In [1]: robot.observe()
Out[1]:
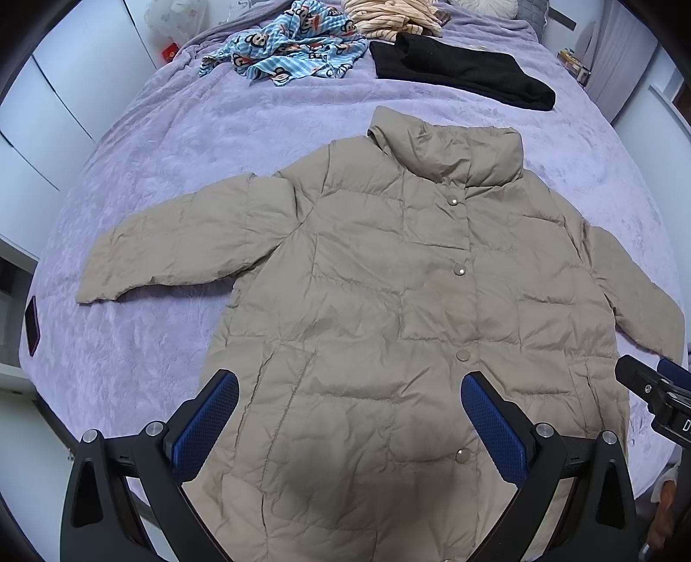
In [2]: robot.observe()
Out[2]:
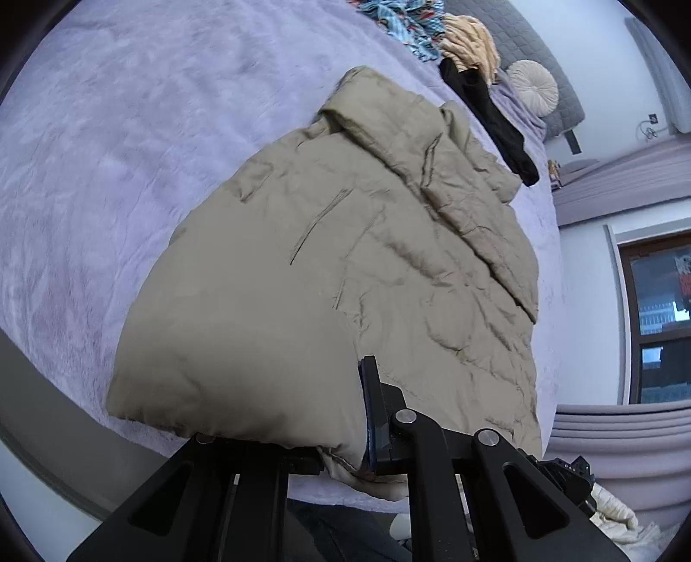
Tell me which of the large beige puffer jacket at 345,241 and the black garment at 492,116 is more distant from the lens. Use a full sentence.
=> Of the pair the large beige puffer jacket at 345,241 and the black garment at 492,116, the one farther out is the black garment.
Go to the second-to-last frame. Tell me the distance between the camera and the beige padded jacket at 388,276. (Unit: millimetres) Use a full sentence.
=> The depth at the beige padded jacket at 388,276 is 291 mm.
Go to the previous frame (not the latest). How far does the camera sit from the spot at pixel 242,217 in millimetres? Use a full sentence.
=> From the look of it, the spot at pixel 242,217 is 302 mm from the camera.
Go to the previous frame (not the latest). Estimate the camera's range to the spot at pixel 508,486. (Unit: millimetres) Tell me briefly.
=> The spot at pixel 508,486 sits 175 mm from the camera.
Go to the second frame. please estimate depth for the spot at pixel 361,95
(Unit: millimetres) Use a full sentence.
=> The distance from the camera to the spot at pixel 361,95 is 255 mm.
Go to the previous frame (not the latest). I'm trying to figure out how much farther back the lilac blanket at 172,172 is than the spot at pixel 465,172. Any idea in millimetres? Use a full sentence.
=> The offset in depth of the lilac blanket at 172,172 relative to the spot at pixel 465,172 is 72 mm.
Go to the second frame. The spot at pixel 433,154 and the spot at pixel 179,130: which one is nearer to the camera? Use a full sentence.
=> Of the spot at pixel 179,130 and the spot at pixel 433,154, the one nearer the lens is the spot at pixel 179,130.
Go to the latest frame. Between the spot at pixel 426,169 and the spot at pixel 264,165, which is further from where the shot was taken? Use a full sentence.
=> Of the spot at pixel 264,165 and the spot at pixel 426,169, the one farther from the camera is the spot at pixel 426,169.
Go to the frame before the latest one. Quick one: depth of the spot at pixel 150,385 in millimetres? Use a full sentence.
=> In camera coordinates, the spot at pixel 150,385 has a depth of 258 mm.
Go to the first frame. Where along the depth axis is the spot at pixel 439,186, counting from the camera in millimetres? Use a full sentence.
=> Relative to the camera, the spot at pixel 439,186 sits at a depth of 325 mm.
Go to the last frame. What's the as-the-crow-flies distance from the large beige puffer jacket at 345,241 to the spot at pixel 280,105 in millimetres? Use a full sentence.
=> The distance from the large beige puffer jacket at 345,241 to the spot at pixel 280,105 is 174 mm.
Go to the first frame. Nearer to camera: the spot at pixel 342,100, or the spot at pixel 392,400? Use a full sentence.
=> Between the spot at pixel 342,100 and the spot at pixel 392,400, the one more in the foreground is the spot at pixel 392,400.
